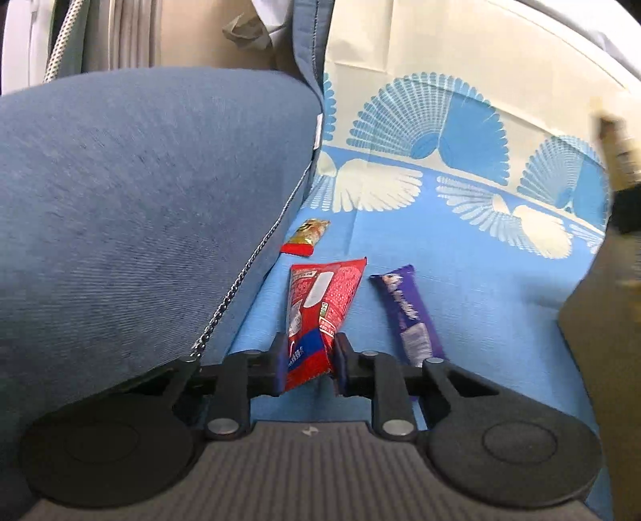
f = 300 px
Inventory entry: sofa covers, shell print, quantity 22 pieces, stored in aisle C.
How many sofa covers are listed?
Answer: 22 pieces
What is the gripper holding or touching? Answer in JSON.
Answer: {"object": "red packet"}
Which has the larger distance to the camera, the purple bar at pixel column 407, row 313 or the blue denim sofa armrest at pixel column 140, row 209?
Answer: purple bar
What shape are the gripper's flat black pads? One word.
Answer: Round
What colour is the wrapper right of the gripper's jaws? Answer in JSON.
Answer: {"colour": "purple"}
